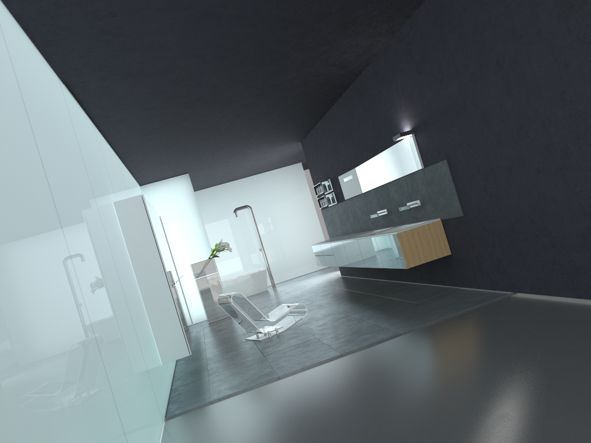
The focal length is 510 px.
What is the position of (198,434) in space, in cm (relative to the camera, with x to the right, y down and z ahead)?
(-90, 187, 473)

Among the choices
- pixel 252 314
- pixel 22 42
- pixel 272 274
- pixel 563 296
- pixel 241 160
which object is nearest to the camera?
pixel 22 42

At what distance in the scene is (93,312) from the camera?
146 inches

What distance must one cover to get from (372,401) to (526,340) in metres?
1.54

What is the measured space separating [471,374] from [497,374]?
0.77ft

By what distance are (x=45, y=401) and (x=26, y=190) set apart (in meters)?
1.29

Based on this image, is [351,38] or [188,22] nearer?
[188,22]

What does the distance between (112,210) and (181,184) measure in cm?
693

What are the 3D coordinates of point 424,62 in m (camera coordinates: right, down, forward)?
(1.70, -2.25, 6.76)

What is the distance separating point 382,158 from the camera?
8.86 meters

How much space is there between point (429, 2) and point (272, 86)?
270cm

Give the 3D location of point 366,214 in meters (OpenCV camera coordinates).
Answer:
(1.46, -0.38, 10.51)

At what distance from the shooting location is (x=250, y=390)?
564 centimetres

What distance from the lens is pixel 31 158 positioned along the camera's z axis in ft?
10.8

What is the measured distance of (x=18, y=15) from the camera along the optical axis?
4.04m

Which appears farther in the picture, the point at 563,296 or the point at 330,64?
the point at 330,64

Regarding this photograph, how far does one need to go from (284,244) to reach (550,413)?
14.5m

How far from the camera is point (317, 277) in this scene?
50.7ft

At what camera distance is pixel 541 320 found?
198 inches

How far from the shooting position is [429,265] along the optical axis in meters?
8.43

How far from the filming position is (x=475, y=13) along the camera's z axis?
550 cm

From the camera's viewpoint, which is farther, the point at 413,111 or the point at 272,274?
the point at 272,274

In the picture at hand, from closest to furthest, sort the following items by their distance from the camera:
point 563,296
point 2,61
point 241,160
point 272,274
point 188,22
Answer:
1. point 2,61
2. point 188,22
3. point 563,296
4. point 241,160
5. point 272,274
